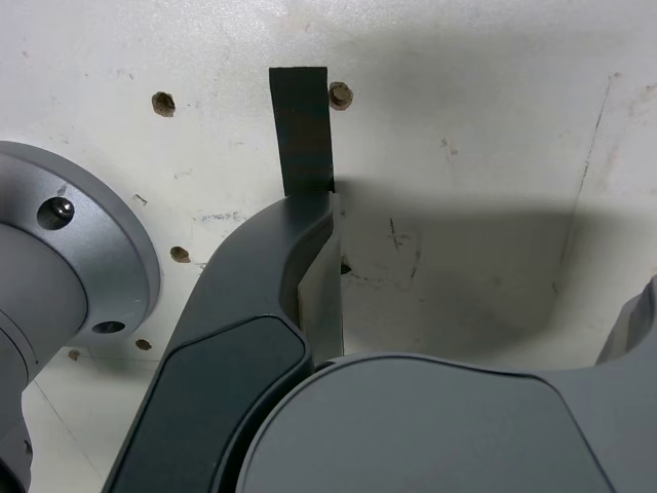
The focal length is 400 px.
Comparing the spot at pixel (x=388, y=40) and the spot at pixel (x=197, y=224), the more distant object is the spot at pixel (x=197, y=224).
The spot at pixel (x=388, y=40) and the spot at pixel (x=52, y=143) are 13.5 centimetres apart.
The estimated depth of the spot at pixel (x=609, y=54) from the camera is 12.1 centimetres.
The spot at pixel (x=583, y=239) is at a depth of 15.6 centimetres.
